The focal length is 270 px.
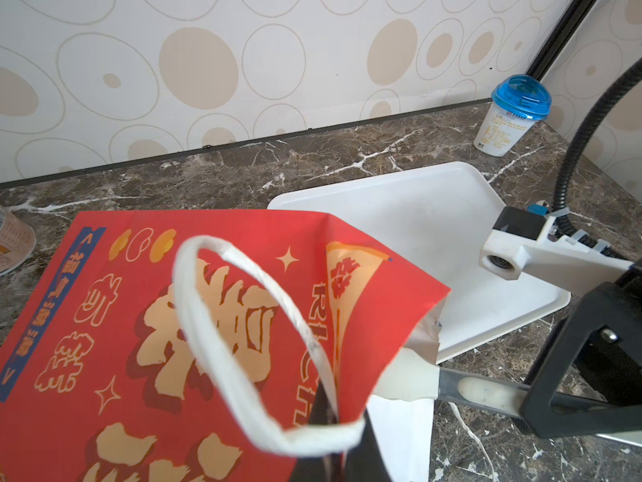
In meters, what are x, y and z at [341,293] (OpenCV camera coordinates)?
(0.008, 0.018, 0.098)

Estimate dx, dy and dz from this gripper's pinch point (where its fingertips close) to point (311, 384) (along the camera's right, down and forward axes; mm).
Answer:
(-9, 7, 23)

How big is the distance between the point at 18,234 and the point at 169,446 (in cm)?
35.2

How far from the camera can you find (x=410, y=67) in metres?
0.528

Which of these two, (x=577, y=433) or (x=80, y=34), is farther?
(x=80, y=34)

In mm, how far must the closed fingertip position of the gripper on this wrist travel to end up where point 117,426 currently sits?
125

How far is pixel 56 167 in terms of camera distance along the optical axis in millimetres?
431

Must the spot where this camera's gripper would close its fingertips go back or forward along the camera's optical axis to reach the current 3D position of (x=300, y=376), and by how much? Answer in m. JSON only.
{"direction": "forward", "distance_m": 0.026}

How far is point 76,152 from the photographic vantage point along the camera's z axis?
0.426 meters

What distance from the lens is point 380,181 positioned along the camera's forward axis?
1.454ft

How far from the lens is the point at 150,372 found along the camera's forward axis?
153 mm

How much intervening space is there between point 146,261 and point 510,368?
0.389 metres

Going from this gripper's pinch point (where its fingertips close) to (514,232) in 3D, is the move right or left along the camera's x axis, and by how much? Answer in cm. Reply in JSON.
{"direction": "right", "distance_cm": 14.3}

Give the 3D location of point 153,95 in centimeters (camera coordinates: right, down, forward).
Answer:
(-24.2, -19.8, 40.8)

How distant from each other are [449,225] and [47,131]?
1.927 ft

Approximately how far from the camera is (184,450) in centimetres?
12.9

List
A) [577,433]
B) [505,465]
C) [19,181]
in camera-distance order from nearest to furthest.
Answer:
[577,433], [505,465], [19,181]

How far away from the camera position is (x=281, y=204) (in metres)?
0.402

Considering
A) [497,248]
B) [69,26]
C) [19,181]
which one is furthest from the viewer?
[19,181]

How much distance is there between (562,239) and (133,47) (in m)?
0.506

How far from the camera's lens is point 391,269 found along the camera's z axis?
0.095 m

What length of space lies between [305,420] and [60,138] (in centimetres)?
50.9

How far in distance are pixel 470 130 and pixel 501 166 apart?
0.104 m

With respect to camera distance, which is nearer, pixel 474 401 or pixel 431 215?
pixel 474 401

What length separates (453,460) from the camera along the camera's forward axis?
26.0cm

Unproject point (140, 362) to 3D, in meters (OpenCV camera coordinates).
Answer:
(-0.101, 0.064, 0.159)

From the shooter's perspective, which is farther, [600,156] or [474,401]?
[600,156]
